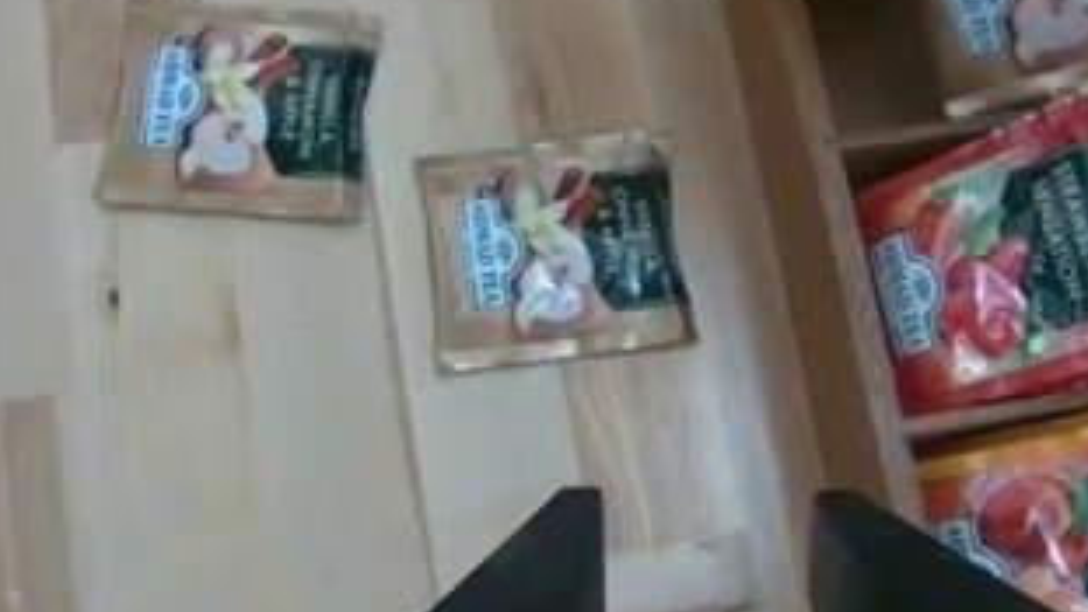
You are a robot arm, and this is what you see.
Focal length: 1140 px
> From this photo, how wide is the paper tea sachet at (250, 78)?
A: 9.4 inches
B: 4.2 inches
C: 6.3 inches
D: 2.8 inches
D
